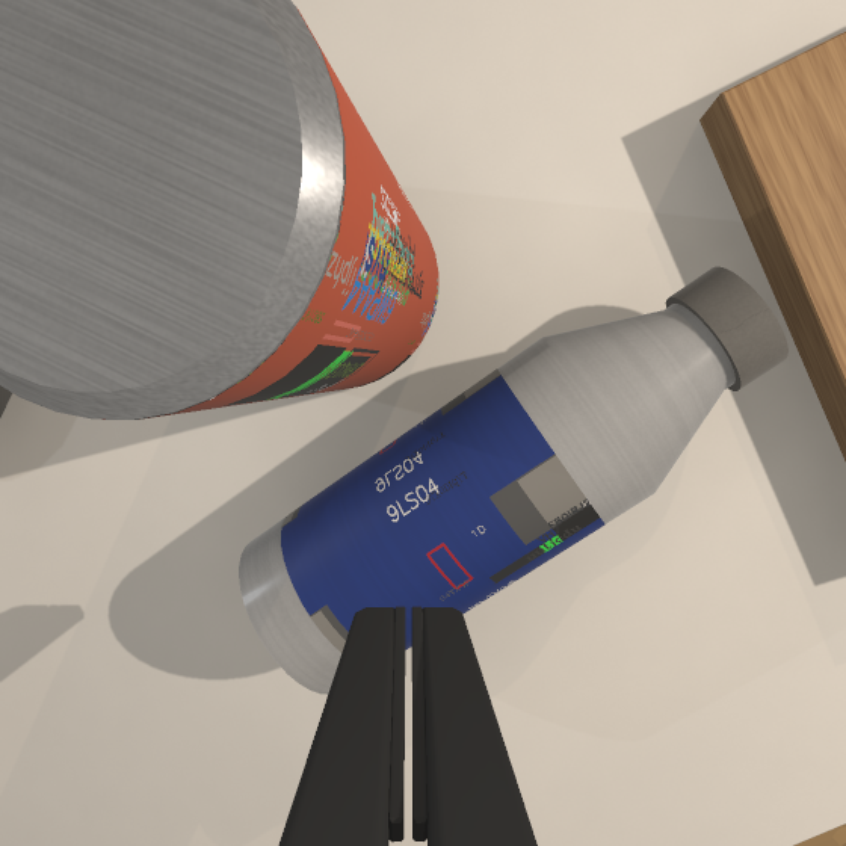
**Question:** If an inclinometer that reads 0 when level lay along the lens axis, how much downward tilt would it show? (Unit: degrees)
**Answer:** Approx. 81 deg

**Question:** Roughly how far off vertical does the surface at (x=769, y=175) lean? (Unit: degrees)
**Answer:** Approx. 90 deg

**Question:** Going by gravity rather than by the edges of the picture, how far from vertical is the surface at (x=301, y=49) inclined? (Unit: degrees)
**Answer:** Approx. 45 deg

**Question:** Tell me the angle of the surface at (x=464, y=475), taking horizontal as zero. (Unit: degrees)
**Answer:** Approx. 21 deg

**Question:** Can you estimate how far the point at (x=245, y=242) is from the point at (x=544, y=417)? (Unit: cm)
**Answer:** Approx. 8.8 centimetres

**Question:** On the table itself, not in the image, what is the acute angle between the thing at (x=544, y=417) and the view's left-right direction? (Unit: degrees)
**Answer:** Approx. 35 deg

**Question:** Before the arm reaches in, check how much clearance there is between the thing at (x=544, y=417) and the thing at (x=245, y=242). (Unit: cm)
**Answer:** Approx. 1.8 centimetres

